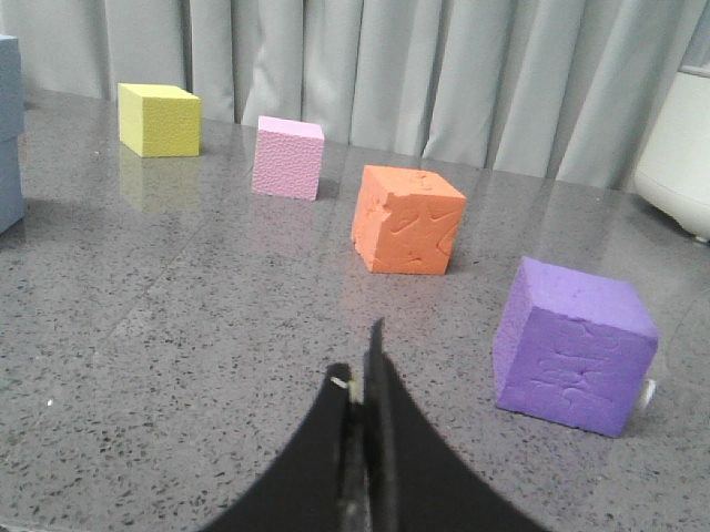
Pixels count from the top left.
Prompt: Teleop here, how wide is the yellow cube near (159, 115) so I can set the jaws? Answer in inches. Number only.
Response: 3.3

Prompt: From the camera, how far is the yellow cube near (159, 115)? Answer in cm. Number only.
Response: 53.6

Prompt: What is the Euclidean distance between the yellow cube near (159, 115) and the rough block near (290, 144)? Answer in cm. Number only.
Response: 14.6

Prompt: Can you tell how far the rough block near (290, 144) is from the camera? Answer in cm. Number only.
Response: 48.9

